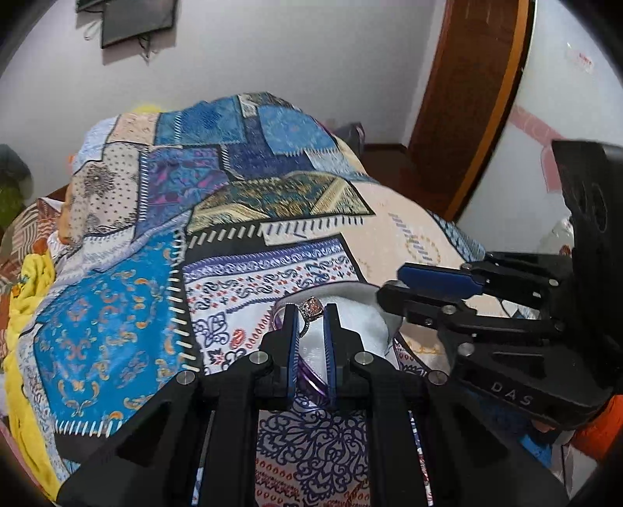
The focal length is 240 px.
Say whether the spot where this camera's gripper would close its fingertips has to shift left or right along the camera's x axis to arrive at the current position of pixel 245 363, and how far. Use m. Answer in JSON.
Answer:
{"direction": "left", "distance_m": 0.023}

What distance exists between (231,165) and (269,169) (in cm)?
8.8

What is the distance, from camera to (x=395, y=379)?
6.5 centimetres

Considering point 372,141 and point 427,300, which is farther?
point 372,141

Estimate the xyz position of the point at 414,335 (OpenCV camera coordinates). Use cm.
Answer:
(9.5, 7.9, 20.0)

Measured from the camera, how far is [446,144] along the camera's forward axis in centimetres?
156.2

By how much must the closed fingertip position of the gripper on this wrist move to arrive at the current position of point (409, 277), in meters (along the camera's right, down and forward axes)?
(0.065, -0.017, 0.021)

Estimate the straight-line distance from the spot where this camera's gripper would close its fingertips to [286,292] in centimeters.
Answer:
8.7

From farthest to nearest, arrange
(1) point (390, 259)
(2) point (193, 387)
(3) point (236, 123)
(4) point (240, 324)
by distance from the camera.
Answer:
(3) point (236, 123), (1) point (390, 259), (4) point (240, 324), (2) point (193, 387)

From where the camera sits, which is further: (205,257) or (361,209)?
(361,209)

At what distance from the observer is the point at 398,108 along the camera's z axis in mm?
1717

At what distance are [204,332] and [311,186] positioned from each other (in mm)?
234

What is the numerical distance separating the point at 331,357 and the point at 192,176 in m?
0.455

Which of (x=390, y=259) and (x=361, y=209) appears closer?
(x=390, y=259)

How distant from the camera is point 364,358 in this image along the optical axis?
7.6cm

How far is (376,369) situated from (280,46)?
1.552m

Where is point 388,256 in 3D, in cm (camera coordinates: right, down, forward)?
(8.8, 0.6, 26.8)

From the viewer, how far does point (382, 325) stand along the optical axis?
177 millimetres

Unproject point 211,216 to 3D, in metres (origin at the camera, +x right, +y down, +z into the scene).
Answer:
(-0.113, -0.039, 0.250)

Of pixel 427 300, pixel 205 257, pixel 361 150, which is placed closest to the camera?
pixel 427 300

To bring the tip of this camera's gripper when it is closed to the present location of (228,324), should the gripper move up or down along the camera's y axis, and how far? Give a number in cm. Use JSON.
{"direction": "down", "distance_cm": 2.4}

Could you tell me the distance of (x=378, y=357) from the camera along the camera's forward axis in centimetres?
7.7

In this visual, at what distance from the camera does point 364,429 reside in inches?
5.20

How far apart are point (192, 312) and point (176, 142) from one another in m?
0.533

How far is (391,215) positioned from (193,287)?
269 millimetres

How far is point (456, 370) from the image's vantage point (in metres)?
0.077

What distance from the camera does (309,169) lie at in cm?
55.3
